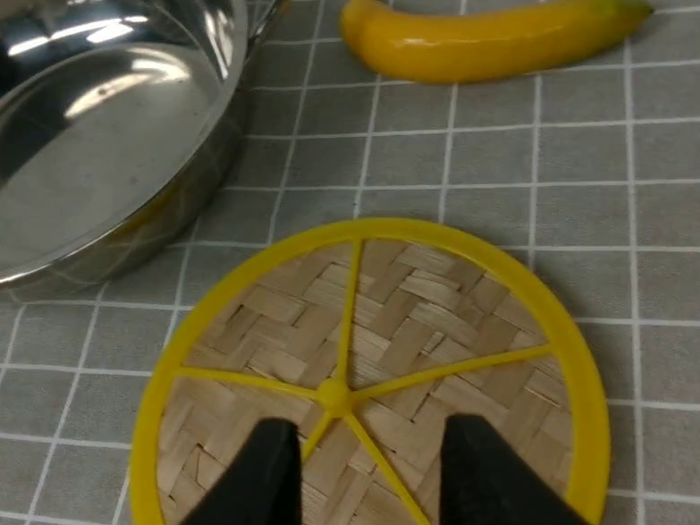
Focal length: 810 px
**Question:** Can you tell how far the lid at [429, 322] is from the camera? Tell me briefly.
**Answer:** Its depth is about 0.381 meters.

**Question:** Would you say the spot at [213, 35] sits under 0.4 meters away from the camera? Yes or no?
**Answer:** No.

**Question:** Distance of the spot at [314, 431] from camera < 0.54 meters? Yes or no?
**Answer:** Yes.

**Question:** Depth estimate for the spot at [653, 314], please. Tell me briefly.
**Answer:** That's 0.378 meters.

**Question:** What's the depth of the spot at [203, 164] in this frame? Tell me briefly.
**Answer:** Roughly 0.441 meters from the viewpoint.

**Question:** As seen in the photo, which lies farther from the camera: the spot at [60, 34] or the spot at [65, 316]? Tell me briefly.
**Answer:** The spot at [60, 34] is the farther one.

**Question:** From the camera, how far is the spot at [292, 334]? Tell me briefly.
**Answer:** Approximately 0.395 meters.

